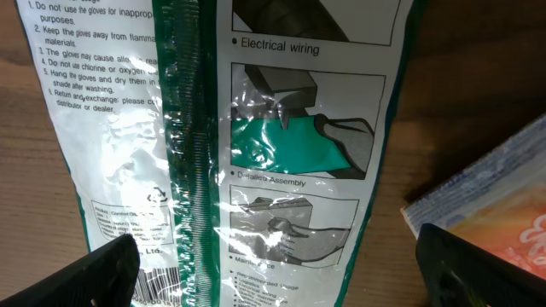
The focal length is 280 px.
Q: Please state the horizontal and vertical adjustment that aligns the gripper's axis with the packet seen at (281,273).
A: right: 5 mm; down: 34 mm
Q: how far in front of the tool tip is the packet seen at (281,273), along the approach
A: approximately 22 mm
